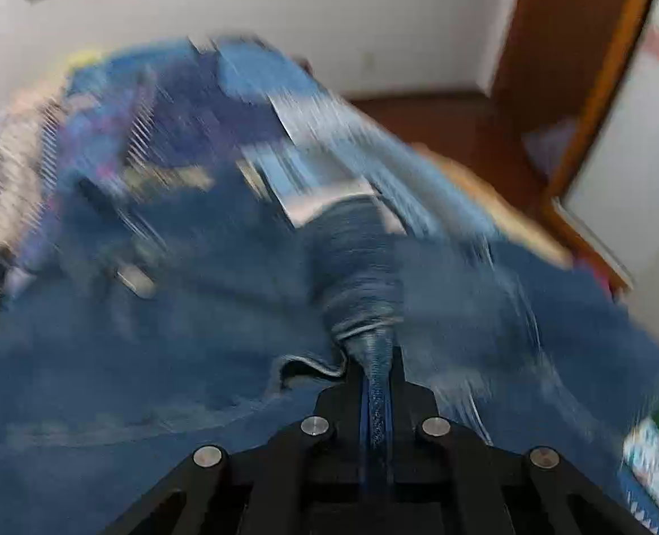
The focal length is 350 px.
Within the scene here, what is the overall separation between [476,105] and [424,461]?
7.159ft

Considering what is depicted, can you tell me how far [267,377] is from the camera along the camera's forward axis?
7.71 inches

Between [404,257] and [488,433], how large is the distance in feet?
0.452

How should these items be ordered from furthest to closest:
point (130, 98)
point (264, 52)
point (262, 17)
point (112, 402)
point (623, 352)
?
1. point (262, 17)
2. point (264, 52)
3. point (130, 98)
4. point (623, 352)
5. point (112, 402)

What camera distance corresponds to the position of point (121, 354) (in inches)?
7.47

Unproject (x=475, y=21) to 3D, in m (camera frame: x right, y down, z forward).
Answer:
(0.759, -1.396, 1.467)

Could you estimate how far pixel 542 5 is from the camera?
46.11 inches

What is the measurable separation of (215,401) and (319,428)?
0.130 m

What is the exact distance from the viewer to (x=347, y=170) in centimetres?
37.0

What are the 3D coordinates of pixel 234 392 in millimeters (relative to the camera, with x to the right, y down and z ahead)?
(-57, 72, 188)

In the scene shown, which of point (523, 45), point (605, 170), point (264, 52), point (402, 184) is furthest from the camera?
point (523, 45)

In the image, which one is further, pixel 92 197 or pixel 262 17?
pixel 262 17

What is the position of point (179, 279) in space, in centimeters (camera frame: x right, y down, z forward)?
(-10.4, 0.8, 22.5)

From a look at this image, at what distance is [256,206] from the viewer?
26.5cm

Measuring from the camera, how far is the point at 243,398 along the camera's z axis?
0.610 feet

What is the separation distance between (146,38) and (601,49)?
6.391ft

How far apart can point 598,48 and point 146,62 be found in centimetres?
178.6

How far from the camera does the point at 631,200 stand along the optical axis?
0.778 meters

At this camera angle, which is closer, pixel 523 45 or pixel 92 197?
pixel 92 197

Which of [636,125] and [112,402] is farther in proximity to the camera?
[636,125]

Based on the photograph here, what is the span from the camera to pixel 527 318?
207mm

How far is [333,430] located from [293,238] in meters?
0.202

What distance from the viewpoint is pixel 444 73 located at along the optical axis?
1700 mm
